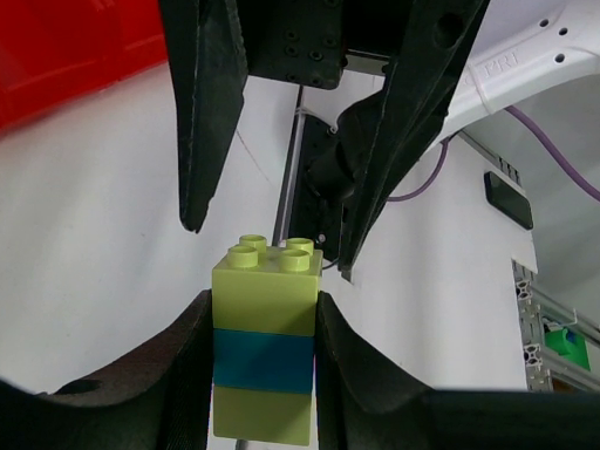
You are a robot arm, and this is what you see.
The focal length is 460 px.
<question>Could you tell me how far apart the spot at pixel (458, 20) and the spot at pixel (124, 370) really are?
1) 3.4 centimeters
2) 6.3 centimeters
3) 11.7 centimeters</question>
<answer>3) 11.7 centimeters</answer>
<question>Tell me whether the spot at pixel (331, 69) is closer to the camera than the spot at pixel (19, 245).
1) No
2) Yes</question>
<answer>2) Yes</answer>
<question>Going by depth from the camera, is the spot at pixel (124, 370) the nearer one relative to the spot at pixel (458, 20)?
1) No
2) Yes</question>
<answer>2) Yes</answer>
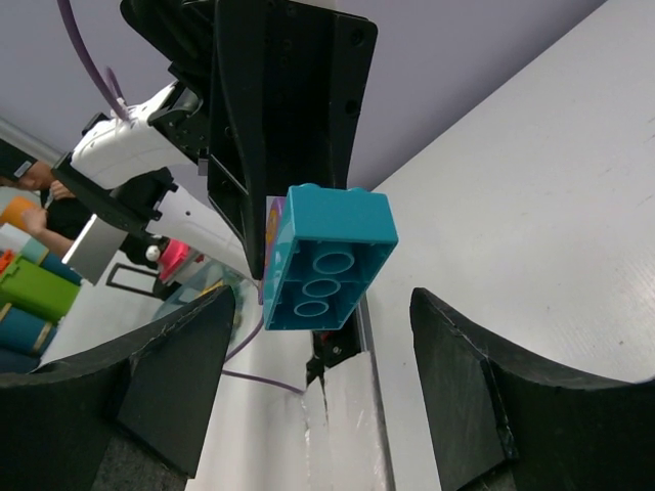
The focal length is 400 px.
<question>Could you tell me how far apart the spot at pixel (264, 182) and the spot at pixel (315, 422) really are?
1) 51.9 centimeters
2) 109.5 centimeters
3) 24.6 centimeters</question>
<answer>1) 51.9 centimeters</answer>
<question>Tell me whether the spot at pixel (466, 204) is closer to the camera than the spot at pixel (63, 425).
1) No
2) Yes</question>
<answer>1) No</answer>
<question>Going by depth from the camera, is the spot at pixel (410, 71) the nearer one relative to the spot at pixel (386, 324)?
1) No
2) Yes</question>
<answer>1) No</answer>
